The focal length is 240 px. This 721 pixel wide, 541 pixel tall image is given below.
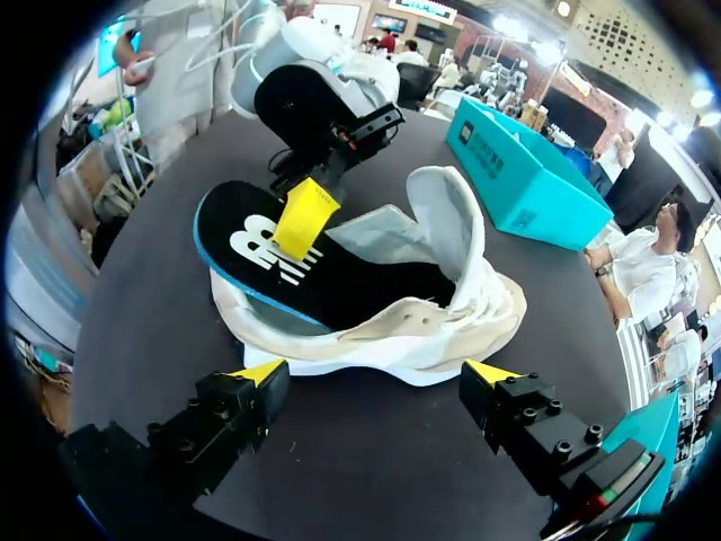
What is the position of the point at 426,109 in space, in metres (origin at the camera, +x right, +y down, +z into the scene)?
(0.413, -1.375, 1.567)

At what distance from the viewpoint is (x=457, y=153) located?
49.1 cm

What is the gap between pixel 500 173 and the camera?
345 millimetres

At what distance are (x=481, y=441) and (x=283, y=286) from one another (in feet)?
0.756

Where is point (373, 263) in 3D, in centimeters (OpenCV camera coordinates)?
(-0.2, -1.1, 17.8)

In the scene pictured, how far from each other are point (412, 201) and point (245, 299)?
0.116 metres

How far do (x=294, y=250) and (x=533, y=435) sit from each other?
0.422 feet

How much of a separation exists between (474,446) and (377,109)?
301 millimetres

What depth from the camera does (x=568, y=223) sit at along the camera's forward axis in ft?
1.119

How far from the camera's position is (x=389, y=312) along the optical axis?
12.1 centimetres

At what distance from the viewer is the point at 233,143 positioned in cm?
37.2

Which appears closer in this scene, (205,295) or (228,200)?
(228,200)

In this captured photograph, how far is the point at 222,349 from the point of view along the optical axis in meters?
0.181

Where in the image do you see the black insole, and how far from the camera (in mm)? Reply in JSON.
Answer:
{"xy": [283, 265], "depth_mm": 116}

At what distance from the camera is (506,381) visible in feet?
0.235

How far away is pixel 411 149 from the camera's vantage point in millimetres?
467

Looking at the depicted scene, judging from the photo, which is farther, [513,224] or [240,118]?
[240,118]

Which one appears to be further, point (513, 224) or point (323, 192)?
point (513, 224)
